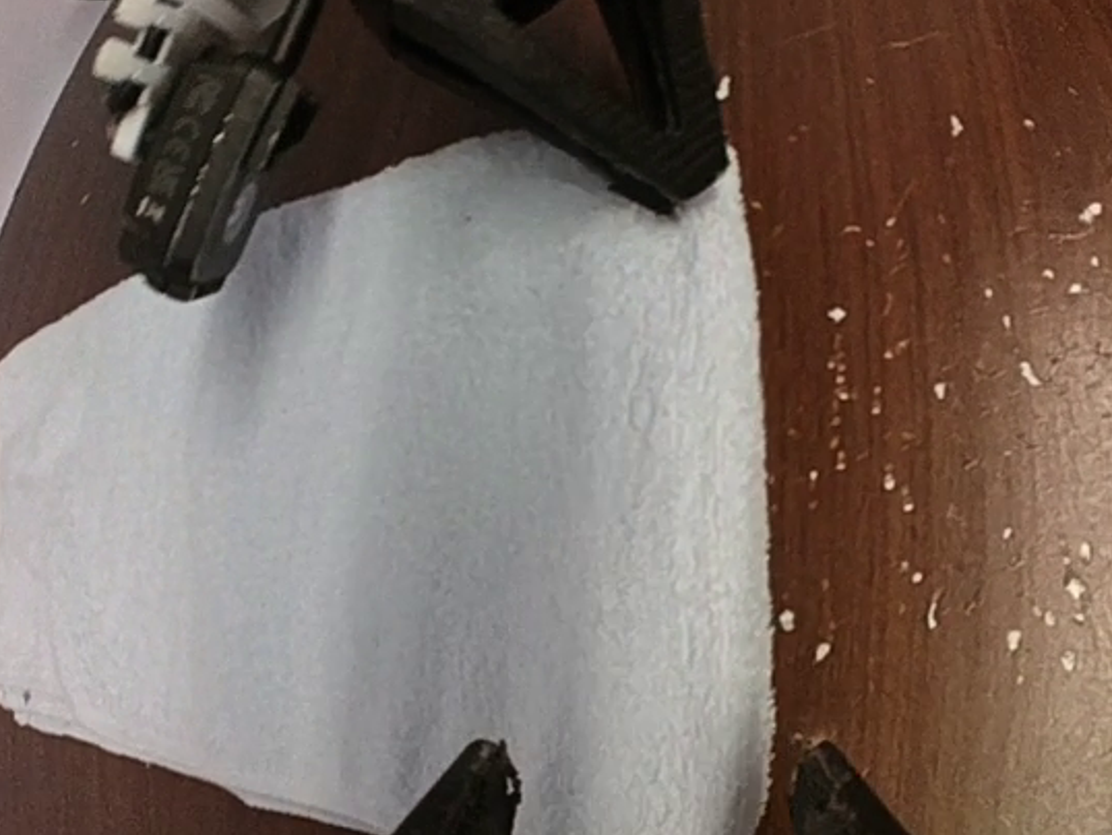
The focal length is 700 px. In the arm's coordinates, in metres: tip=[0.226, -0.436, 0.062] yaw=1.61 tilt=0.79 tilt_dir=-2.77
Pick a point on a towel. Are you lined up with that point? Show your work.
Towel: at (406, 499)
Spot straight below the gripper: (711, 739)
Gap right in the image ≈ -0.077 m
Gap up in the image ≈ 0.054 m
Image right, in the arm's axes = (cos(yaw), sin(yaw)) = (cos(1.61), sin(1.61)) = (-0.039, 0.999)
Image up, in the arm's axes = (-sin(yaw), cos(yaw)) = (-0.999, -0.039)
Move = gap right * image right + gap up * image up = -0.077 * (-0.039, 0.999) + 0.054 * (-0.999, -0.039) = (-0.051, -0.079) m
New position = tip + move = (0.226, -0.436) + (-0.051, -0.079) = (0.175, -0.515) m
Distance to move = sqrt((-0.051)^2 + (-0.079)^2) = 0.094 m
Lined up (within 0.02 m)? 0.094 >= 0.02, so no
